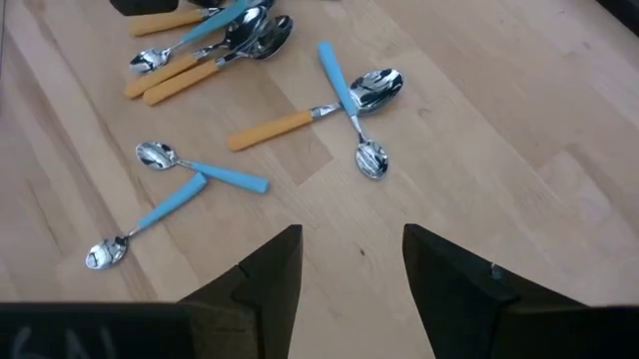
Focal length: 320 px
<question>If the blue handle located at column 324, row 49 got shoved away from the light-blue handle located at column 190, row 189, would it move to the right from the camera's view?</question>
<answer>yes</answer>
<question>To approach the light-blue handle located at column 190, row 189 from its side facing toward the gripper, should you come in from the right or left, in the camera's view?</question>
<answer>right</answer>
